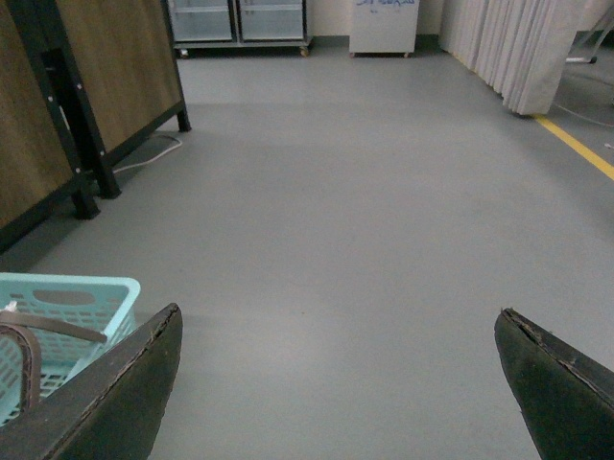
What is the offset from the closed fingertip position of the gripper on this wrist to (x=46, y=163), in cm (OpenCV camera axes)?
(-68.0, -20.6, 87.5)

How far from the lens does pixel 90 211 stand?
1.164m

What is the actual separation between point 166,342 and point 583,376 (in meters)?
0.087

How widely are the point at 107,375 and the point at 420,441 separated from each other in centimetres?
63.9

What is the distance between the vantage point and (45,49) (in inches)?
37.05

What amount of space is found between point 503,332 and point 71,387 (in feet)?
0.315

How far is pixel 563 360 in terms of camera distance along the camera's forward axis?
0.077 meters

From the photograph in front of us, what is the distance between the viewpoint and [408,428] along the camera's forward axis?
612 millimetres

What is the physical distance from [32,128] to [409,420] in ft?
3.462

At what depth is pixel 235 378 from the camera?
69.9 cm

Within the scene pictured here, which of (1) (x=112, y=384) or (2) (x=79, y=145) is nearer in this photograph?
(1) (x=112, y=384)

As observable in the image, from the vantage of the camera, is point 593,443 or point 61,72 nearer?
point 593,443

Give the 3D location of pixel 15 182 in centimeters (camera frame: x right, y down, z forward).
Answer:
(-68.1, -12.2, 88.3)

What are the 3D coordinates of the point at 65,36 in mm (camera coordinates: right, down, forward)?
(-629, -515, 985)

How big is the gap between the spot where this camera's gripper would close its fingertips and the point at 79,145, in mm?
1270

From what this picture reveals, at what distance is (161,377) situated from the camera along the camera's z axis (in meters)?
0.086

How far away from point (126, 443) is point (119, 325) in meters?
0.519

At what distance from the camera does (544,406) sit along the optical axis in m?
0.081

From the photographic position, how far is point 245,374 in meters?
0.707

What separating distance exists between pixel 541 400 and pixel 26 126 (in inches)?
44.85

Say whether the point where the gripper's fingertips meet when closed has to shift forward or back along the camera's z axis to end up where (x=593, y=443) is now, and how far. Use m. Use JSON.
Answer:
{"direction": "back", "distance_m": 0.031}

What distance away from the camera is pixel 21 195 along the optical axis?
2.960 feet

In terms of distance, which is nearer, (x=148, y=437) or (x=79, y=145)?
(x=148, y=437)

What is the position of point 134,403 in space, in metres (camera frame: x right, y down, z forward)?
(-0.035, 0.034, 0.076)
